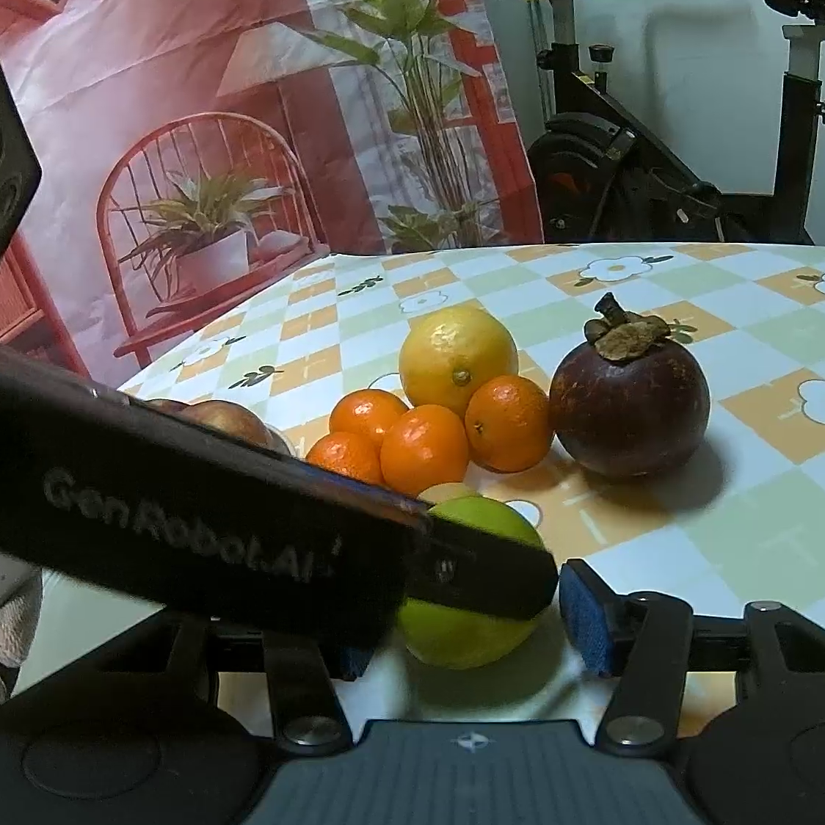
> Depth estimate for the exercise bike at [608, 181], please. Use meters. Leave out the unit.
1.074
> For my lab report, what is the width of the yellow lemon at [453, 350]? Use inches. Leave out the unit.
2.1
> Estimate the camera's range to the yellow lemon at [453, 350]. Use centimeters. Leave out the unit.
23.0
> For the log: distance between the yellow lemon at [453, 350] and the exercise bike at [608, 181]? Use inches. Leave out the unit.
40.9
